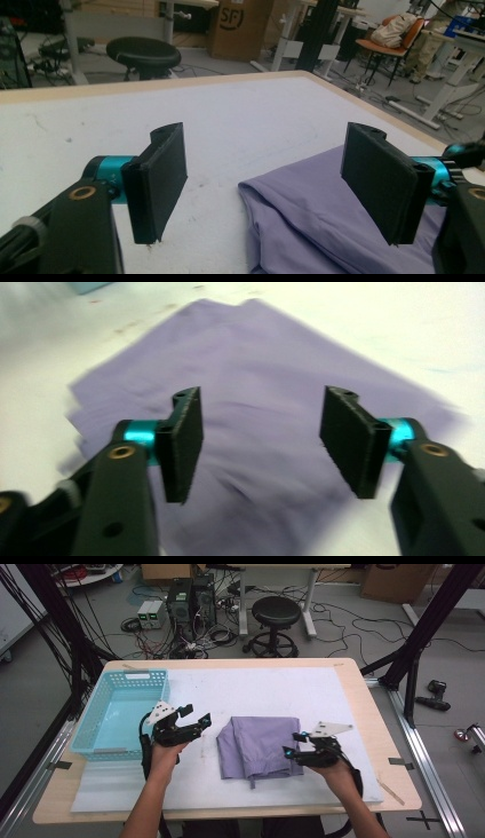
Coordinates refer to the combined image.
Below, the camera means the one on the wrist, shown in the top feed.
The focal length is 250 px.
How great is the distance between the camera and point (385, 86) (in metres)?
3.096

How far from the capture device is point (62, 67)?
1.644 m

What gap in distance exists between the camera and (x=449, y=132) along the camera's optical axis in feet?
7.500

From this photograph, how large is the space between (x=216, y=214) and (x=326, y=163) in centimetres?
17.2

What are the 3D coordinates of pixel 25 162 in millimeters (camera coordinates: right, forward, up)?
(-199, 226, -24)

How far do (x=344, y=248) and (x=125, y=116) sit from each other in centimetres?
28.9

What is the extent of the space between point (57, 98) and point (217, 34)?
7.617 ft

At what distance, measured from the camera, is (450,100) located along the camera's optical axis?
2.313 m

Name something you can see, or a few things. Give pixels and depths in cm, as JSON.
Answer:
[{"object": "cloth", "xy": [319, 222], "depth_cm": 24.1}]

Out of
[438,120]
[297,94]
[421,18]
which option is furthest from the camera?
[421,18]

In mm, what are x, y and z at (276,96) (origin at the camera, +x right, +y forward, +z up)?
(65, 481, 78)

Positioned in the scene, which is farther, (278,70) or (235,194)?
(278,70)

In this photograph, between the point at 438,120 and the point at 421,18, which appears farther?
the point at 421,18

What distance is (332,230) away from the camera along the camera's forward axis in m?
0.237

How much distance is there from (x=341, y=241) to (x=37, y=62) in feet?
6.843

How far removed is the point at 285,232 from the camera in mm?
225

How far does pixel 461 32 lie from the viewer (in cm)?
99.3

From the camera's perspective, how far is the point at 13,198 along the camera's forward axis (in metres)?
0.195
